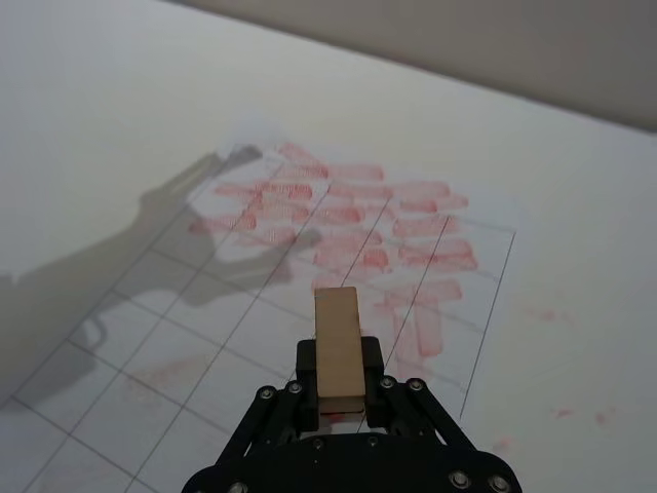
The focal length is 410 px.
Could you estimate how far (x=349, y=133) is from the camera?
29.8cm

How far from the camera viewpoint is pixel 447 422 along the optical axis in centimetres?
13.1

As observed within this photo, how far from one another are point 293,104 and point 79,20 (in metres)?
0.268

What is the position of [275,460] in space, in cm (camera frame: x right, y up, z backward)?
(-1.4, -5.6, -10.5)

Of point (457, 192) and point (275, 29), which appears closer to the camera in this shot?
point (457, 192)

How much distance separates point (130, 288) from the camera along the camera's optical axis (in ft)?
0.813

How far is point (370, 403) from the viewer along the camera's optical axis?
146mm

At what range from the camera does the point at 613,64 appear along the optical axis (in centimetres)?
27.4

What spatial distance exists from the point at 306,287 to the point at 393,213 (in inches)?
2.90

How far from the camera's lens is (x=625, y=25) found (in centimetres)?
25.7

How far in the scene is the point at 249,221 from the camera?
0.265 meters

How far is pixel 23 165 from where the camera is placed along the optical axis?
312 mm

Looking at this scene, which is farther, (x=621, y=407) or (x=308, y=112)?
(x=308, y=112)

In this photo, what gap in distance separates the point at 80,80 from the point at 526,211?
0.382 metres

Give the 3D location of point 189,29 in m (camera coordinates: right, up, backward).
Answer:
(-0.134, 0.208, -0.383)

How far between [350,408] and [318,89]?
10.06 inches

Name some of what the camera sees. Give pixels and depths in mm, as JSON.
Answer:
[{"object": "paper", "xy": [196, 340], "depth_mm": 226}, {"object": "stamp", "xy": [339, 342], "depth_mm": 159}]

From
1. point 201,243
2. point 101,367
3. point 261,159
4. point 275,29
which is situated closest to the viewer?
point 101,367
